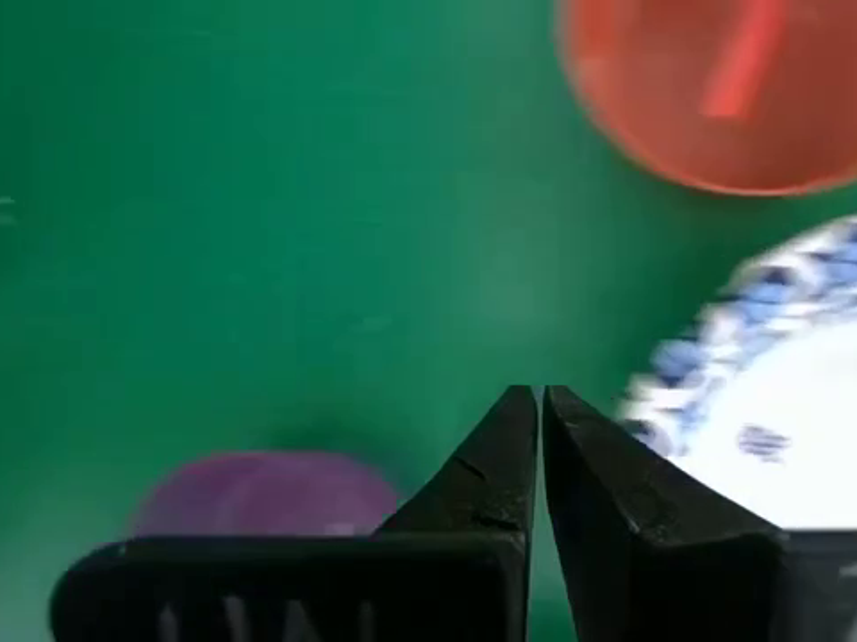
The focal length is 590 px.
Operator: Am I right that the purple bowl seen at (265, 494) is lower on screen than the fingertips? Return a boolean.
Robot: True
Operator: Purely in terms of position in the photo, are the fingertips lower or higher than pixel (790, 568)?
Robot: Higher
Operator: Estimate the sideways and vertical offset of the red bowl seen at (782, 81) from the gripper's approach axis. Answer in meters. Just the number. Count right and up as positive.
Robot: [0.095, 0.064]
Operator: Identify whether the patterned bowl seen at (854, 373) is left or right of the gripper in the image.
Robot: right
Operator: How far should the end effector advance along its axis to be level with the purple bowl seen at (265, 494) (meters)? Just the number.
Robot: 0.106
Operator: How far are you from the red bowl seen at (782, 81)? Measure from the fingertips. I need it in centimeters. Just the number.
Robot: 17.4
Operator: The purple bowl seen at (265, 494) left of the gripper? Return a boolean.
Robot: True
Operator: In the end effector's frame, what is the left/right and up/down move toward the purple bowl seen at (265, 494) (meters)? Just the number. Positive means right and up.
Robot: [-0.106, -0.098]
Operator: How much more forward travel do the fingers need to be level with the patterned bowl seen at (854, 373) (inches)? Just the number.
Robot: 3.3
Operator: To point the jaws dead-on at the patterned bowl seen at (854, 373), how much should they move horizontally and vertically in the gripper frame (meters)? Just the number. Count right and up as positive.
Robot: [0.114, -0.031]
